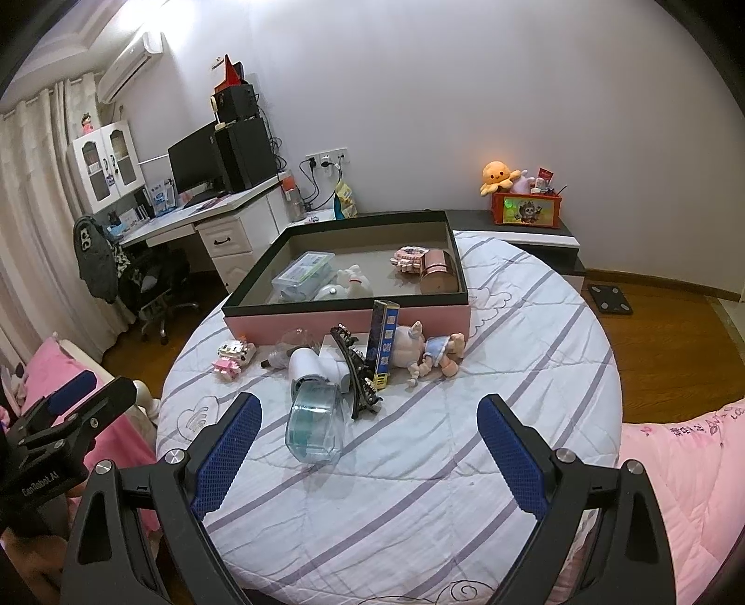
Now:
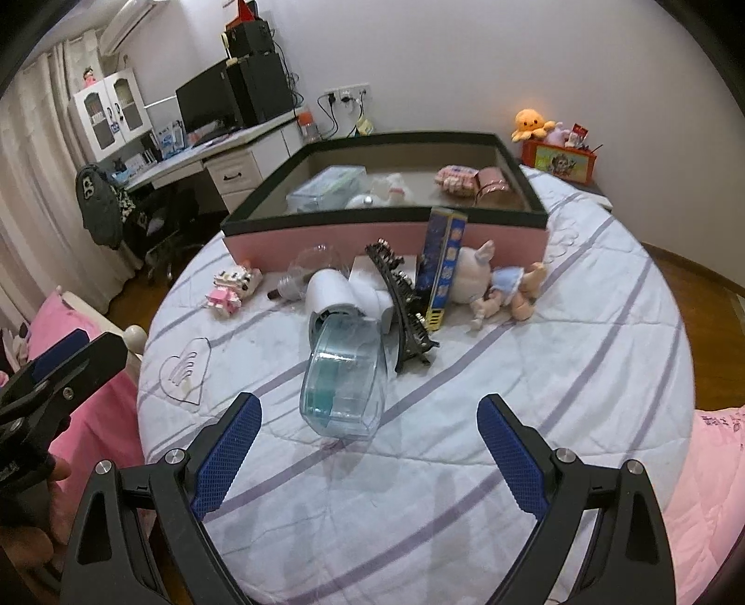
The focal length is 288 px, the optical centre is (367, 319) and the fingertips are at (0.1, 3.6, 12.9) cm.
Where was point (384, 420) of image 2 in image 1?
[344, 452]
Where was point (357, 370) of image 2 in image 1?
[326, 418]
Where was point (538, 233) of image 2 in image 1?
[462, 308]
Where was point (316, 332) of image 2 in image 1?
[296, 393]
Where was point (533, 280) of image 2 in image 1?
[455, 346]
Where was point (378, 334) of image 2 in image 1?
[337, 395]
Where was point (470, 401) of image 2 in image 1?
[403, 437]
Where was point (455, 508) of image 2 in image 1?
[393, 509]
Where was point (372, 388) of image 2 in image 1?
[336, 430]
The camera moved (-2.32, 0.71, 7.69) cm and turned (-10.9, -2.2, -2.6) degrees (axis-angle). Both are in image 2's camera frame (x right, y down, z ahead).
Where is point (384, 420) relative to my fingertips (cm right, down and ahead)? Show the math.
Match in image 1: (344, 452)
Lens distortion: too large to triangulate
Depth ≈ 15.3 cm
Right of the camera ≈ 1.0 cm
Down from the camera ≈ 5.6 cm
From the fingertips = (right, down, depth) - fingertips = (1.0, 5.6, 15.3) - (0.1, 3.6, 12.9) = (0.9, 2.0, 2.4) cm
Between the fingers? no
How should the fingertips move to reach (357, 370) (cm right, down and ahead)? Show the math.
Match in image 1: (326, 418)
Lens distortion: too large to triangulate
Depth ≈ 12.9 cm
Right of the camera = (x - centre x) × depth / focal length = (357 - 367) × 12.9 / 288 = -0.4 cm
Down from the camera = (y - centre y) × depth / focal length = (370 - 319) × 12.9 / 288 = 2.3 cm
From the fingertips = (right, down, depth) - fingertips = (-0.4, 2.3, 12.9) - (0.1, 3.6, 12.9) = (-0.5, -1.3, 0.0) cm
Between the fingers? maybe
